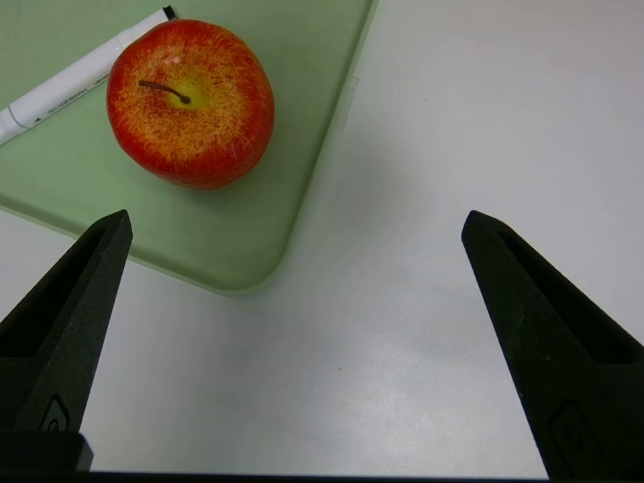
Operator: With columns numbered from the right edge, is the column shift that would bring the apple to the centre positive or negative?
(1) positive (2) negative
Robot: 2
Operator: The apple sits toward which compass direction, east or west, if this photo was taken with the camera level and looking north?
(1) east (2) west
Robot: 2
